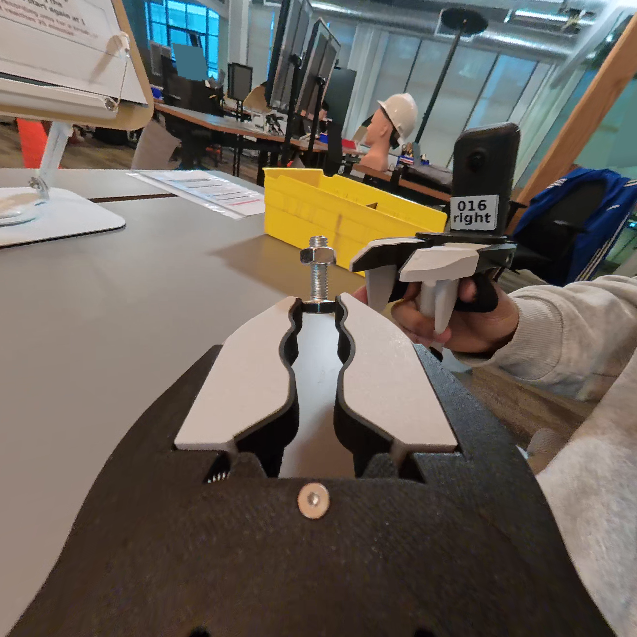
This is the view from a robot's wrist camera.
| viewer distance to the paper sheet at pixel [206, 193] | 59 centimetres |
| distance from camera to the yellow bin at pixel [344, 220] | 40 centimetres |
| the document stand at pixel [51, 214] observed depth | 35 centimetres |
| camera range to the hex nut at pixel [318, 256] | 13 centimetres |
